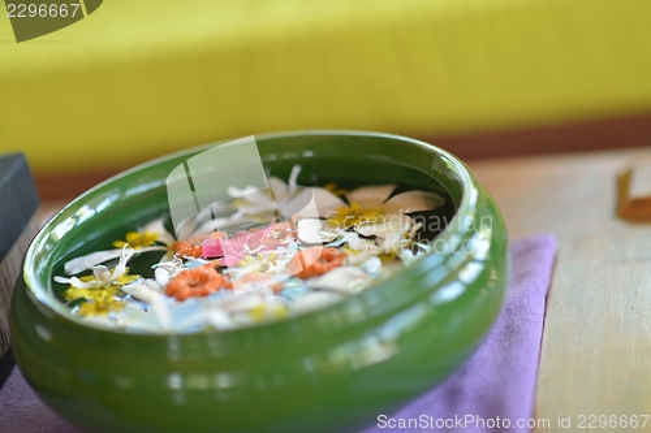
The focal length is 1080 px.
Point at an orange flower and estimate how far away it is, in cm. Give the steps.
Location: (197, 282)
Opposite edges: (166, 289), (224, 277)
Size in the image = √((224 - 166)² + (289 - 277)²) = 59 px
Physical size ≈ 3.8 cm
Depth = focal length · physical size / size in the image = 1080 · 3.8 / 59 = 69.6 cm
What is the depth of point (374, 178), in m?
0.817
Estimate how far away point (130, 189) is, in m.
0.815
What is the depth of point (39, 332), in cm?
62.2
